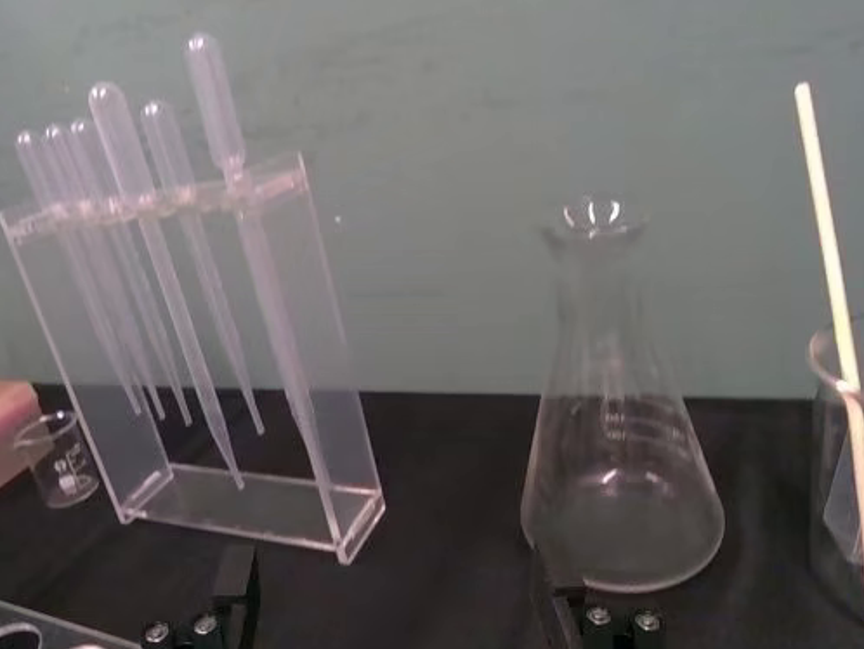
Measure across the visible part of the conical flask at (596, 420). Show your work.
Physical size: about 14.9 cm
Endpoints: (545, 228), (642, 590)
Size in the image = sqrt((642 - 545)^2 + (590 - 228)^2) = 375 px
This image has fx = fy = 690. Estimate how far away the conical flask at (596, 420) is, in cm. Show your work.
Depth = focal length * physical size / size in the image = 690 * 14.9 / 375 = 27.4 cm
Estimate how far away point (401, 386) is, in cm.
80.8
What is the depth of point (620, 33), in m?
0.552
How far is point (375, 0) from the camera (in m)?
0.626
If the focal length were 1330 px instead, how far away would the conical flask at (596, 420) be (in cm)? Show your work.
Depth = focal length * physical size / size in the image = 1330 * 14.9 / 375 = 52.8 cm
